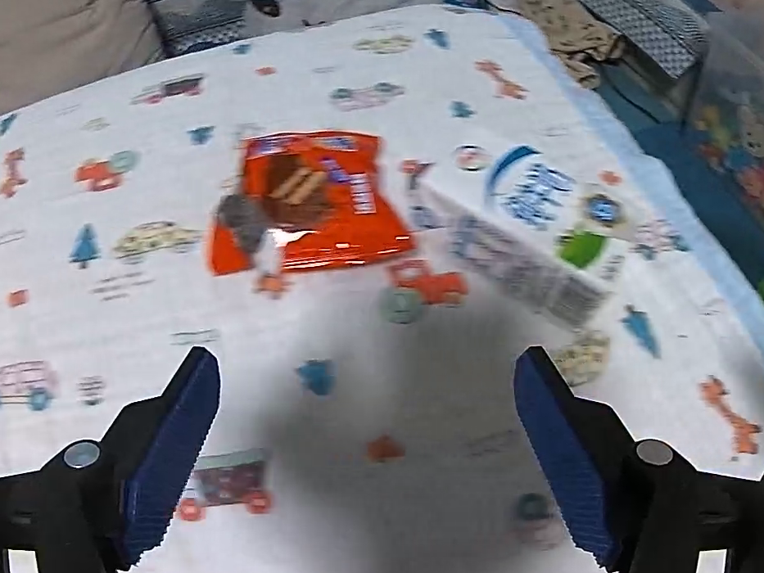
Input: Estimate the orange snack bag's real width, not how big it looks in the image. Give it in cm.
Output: about 8.3 cm
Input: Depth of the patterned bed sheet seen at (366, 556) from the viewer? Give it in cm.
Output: about 16.9 cm
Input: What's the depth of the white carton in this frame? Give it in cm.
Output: about 22.7 cm
